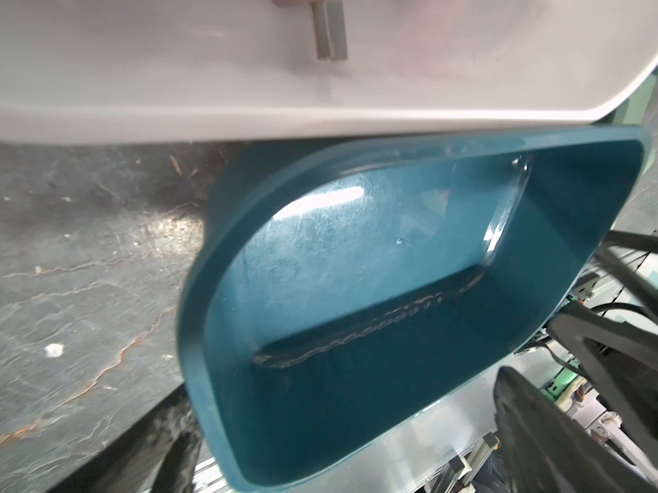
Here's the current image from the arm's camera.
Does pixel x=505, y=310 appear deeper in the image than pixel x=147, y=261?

Yes.

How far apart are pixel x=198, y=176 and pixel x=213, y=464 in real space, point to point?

~22.9 cm.

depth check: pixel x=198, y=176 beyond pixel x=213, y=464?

No.

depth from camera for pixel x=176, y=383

~17.7 cm.

